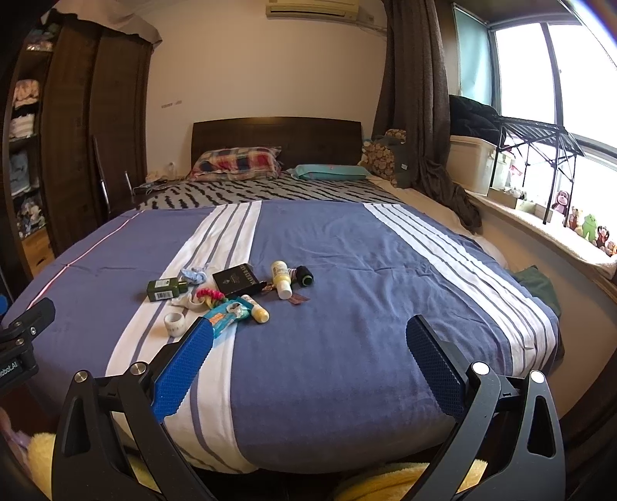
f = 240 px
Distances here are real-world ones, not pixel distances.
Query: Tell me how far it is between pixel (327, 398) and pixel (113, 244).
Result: 75.7 cm
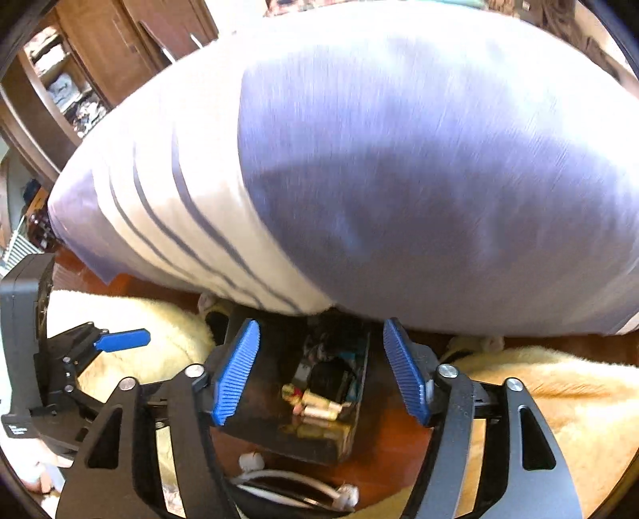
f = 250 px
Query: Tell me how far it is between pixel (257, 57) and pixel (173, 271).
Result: 24.1 cm
